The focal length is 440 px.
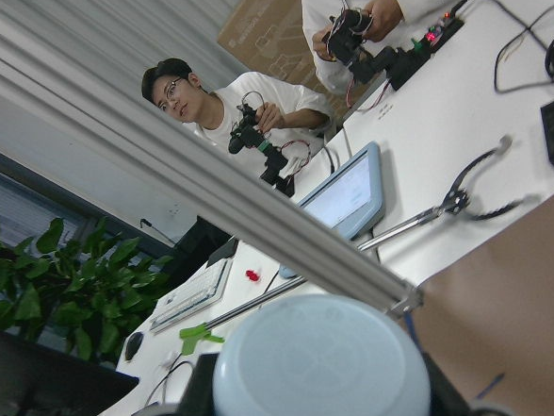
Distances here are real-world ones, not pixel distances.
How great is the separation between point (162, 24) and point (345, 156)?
258.1cm

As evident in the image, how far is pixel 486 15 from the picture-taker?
34.60 inches

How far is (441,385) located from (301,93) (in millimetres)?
1470

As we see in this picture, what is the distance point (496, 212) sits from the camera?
59.7 centimetres

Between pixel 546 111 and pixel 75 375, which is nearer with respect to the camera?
pixel 546 111

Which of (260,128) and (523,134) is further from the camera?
(260,128)

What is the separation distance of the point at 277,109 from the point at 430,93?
0.491m

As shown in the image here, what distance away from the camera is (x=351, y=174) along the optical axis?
91.9 cm

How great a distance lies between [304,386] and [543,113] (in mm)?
626

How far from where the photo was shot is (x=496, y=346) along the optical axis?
1.411 feet

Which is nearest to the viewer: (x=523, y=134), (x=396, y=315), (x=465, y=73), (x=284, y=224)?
(x=284, y=224)

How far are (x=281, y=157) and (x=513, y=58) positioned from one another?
591 millimetres

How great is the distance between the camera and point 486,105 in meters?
0.743

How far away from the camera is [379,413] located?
0.108 meters

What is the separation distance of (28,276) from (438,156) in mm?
2638

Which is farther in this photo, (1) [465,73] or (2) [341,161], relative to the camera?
(2) [341,161]

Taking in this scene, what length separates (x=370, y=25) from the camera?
1095 millimetres

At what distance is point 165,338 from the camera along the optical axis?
136.6 centimetres

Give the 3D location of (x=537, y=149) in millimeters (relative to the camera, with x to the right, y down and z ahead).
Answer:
(367, -83, 608)

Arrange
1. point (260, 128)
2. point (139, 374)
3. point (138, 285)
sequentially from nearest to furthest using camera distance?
point (260, 128)
point (139, 374)
point (138, 285)

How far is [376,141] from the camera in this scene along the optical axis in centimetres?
91.5

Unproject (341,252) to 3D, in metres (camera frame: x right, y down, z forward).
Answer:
(0.072, 0.049, 0.484)

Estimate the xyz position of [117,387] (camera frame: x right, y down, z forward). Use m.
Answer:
(-0.356, 0.400, 0.973)
